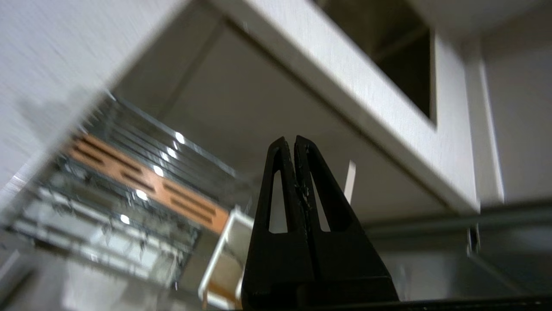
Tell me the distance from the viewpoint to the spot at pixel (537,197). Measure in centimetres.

It's roughly 56.0 centimetres from the lens.

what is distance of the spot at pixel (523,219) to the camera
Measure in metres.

About 0.596 metres.

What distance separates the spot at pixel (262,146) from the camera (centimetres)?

Depth: 67.3 centimetres.

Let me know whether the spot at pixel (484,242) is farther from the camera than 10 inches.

yes

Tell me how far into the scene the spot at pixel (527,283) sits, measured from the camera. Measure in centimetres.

Maybe 61.8 centimetres.

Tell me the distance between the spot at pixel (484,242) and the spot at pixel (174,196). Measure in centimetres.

Around 68.3 centimetres.

